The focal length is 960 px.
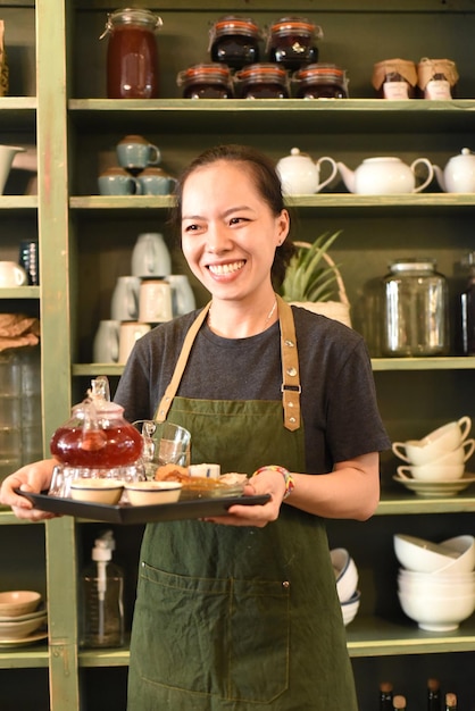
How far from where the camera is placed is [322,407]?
5.08ft

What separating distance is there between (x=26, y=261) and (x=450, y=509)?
1343mm

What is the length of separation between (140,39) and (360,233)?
34.0 inches

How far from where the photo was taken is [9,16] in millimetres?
2852

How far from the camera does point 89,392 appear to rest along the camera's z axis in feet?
4.75

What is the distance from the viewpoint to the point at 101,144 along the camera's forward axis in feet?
9.45

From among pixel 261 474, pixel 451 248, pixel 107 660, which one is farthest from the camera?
pixel 451 248

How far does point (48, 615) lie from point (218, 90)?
1.48m

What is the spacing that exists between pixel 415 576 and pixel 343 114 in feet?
4.29

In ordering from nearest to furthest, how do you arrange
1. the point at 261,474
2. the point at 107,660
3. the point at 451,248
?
the point at 261,474 < the point at 107,660 < the point at 451,248

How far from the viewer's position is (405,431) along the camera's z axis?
294 centimetres

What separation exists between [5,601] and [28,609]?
0.50 ft

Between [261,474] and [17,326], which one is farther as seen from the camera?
[17,326]

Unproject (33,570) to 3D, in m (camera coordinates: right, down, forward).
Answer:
(-0.61, 0.64, 2.87)

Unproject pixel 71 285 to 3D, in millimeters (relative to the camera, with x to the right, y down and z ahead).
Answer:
(-449, -188, 2586)

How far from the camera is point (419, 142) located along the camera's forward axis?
296 cm

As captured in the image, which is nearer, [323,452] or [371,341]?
[323,452]

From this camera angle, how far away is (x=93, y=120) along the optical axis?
8.89 ft

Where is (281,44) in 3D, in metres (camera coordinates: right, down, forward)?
(0.12, -0.87, 2.70)

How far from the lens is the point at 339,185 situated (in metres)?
2.92

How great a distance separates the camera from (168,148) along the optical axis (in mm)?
2893

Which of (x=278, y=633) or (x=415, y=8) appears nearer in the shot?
(x=278, y=633)

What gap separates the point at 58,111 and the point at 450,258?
126 cm
